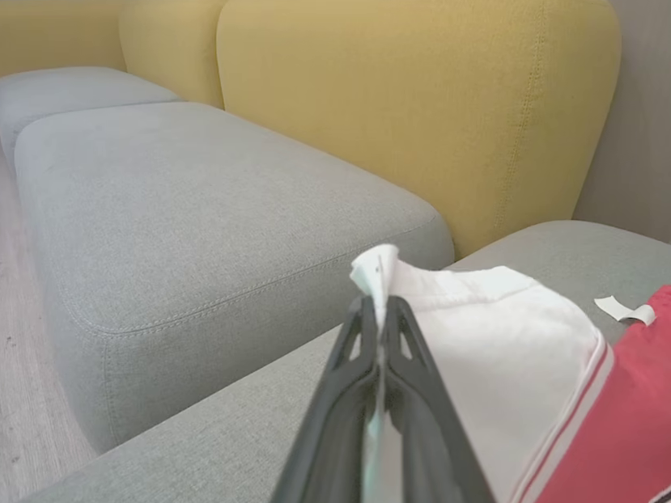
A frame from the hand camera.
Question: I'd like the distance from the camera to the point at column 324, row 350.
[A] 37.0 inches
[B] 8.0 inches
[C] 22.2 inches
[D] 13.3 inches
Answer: D

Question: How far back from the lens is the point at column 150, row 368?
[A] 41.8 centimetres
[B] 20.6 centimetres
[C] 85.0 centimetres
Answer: A

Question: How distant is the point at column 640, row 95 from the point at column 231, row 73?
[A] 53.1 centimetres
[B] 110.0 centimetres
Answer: B

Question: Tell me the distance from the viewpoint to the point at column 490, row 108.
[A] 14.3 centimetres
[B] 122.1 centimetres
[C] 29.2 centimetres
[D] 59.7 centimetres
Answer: D

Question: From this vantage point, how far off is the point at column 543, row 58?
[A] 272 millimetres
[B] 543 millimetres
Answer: B

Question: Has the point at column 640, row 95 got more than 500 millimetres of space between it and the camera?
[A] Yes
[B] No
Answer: A

